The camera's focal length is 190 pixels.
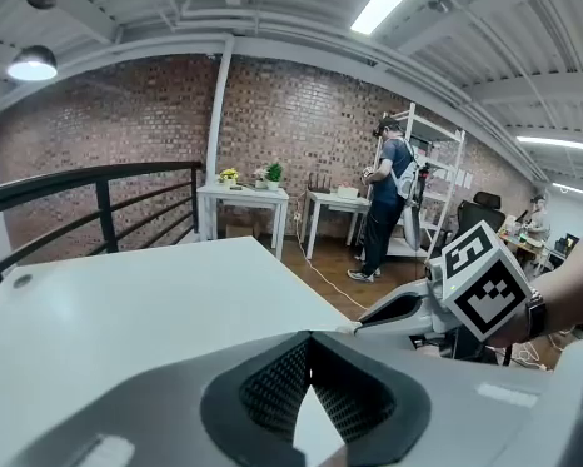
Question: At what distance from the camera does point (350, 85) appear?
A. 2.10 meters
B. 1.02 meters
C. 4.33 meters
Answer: A

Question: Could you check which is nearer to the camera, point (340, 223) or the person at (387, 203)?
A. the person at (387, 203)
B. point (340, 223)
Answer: A

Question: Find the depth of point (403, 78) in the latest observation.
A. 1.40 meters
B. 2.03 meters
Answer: B

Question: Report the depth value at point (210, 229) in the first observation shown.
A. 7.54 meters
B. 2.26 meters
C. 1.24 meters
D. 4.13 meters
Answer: B

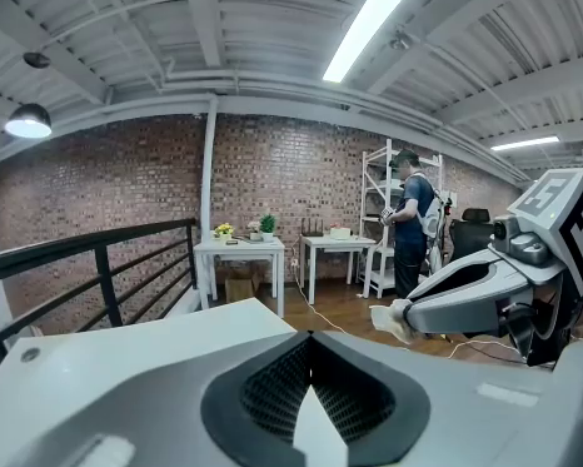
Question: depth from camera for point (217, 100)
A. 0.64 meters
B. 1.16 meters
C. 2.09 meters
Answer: C

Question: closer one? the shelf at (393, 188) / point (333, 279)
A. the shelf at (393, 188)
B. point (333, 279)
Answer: A

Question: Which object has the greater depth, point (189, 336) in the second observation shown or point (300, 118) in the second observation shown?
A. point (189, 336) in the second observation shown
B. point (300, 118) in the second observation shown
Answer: B

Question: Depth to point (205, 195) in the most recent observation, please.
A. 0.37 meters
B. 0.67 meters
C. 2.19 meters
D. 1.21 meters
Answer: C

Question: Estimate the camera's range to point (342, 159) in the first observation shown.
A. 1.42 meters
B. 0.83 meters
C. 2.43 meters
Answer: C

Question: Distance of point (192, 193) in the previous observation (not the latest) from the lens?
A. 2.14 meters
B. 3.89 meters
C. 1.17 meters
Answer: A

